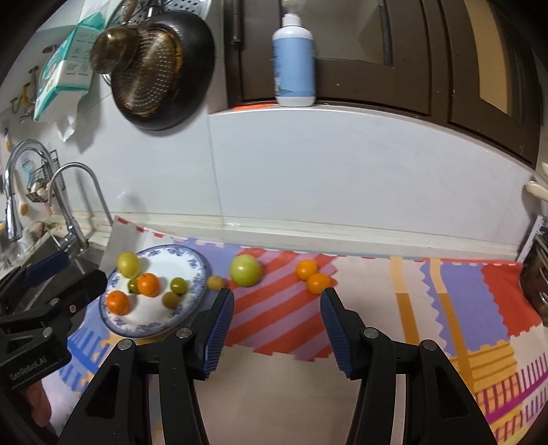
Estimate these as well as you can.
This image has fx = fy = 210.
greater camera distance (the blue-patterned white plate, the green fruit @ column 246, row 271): blue-patterned white plate
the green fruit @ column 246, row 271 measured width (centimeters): 5
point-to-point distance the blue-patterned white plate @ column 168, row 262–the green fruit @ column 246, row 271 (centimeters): 18
